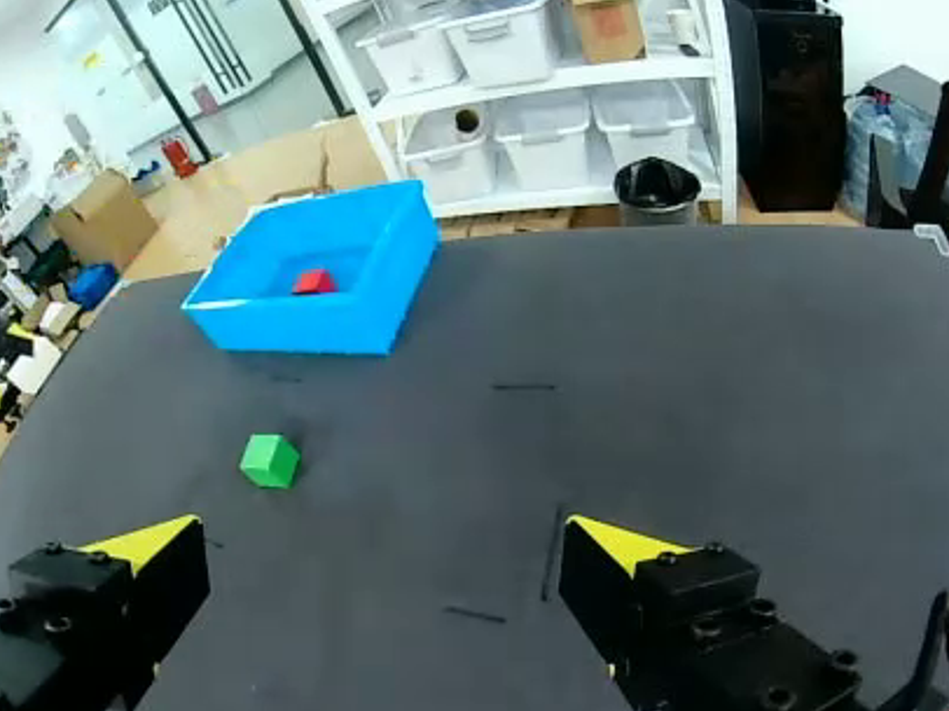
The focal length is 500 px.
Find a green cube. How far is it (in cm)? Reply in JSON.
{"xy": [272, 464], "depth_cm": 34.7}
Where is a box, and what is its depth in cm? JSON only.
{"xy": [365, 319], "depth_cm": 38.7}
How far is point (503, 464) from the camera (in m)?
0.308
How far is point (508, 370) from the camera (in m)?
0.357
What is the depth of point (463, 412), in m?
0.347
